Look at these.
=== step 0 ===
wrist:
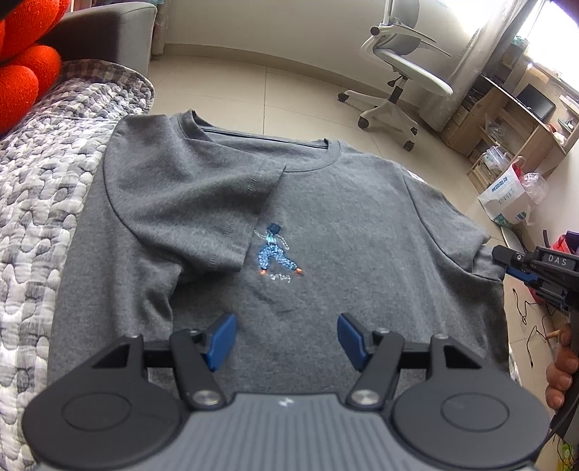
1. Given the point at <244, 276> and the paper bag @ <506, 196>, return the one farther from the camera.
paper bag @ <506, 196>
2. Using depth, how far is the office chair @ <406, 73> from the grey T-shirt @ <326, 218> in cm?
140.7
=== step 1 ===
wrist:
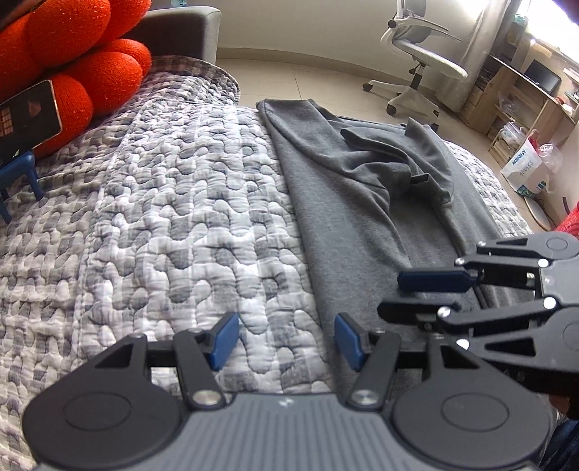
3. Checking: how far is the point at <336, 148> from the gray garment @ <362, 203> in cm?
8.8
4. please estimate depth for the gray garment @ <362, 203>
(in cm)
23.2
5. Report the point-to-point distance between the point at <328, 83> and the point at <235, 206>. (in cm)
171.7
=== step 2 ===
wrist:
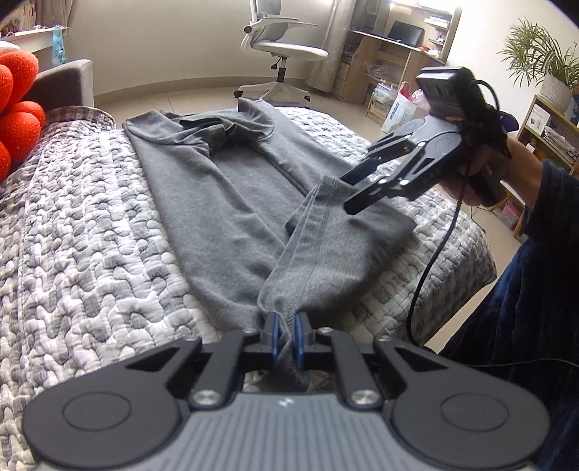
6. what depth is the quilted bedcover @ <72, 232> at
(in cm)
21.8
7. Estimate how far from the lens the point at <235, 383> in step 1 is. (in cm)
14.6
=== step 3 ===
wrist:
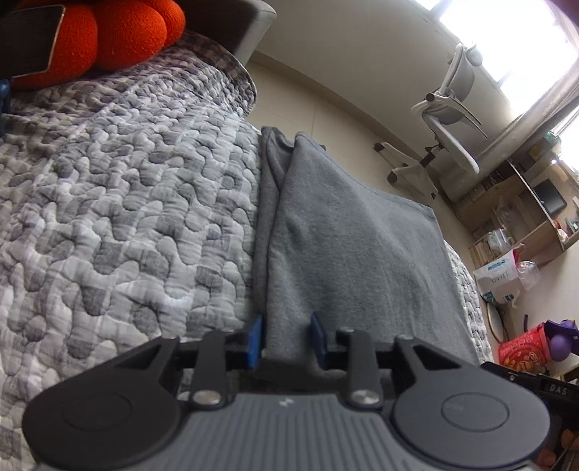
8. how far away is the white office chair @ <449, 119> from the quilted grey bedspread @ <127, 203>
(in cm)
194.2
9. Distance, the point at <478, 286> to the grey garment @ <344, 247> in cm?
182.1
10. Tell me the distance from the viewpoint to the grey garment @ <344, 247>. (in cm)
19.9
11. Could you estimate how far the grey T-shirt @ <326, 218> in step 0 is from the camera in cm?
23.4
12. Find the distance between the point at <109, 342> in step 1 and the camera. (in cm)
14.7
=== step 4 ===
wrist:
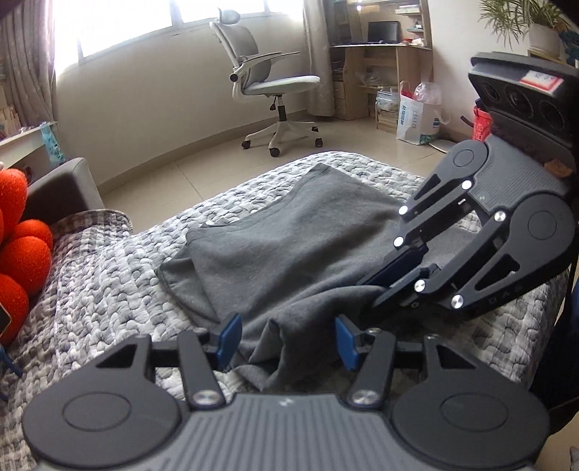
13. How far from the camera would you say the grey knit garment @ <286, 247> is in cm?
27.7
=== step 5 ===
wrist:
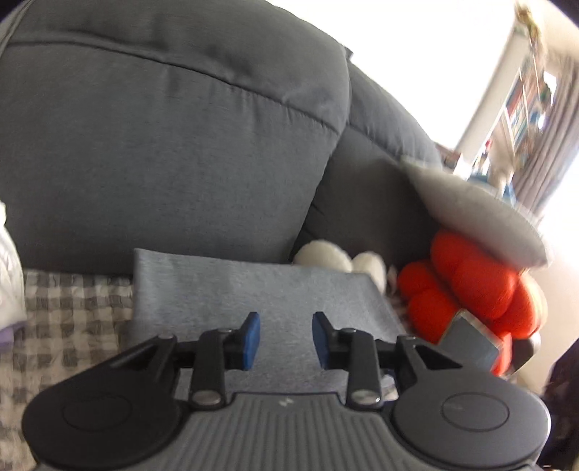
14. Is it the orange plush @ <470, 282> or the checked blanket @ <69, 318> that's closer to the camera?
checked blanket
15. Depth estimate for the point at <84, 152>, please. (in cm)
20.5
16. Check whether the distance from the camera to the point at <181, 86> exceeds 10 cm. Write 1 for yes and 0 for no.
1
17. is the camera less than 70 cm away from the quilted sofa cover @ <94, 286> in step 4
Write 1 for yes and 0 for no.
1
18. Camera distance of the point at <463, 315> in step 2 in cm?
82.3
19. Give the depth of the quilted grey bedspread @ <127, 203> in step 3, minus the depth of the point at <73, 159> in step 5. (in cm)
-4.0
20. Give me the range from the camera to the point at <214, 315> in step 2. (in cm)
19.7
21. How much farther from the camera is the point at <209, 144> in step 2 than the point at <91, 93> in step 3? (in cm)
14.7
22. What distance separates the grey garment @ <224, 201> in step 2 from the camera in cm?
27.5
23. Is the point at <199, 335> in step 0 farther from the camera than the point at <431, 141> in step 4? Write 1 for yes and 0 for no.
0
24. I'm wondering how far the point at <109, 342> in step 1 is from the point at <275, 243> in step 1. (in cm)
14.4
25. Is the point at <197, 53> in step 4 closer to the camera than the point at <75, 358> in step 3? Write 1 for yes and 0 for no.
0
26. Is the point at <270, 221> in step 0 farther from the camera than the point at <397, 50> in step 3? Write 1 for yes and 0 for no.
0
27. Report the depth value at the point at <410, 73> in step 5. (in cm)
65.7
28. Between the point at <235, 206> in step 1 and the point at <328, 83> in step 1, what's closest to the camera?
point at <235, 206> in step 1
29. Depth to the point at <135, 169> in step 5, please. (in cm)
23.9
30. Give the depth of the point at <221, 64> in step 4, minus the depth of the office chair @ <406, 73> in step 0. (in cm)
61.5
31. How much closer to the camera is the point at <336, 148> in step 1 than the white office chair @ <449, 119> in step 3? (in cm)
112.3
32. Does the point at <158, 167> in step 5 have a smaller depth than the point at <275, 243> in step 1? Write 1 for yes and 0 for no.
0
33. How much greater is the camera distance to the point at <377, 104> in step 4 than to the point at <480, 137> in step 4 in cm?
53.2
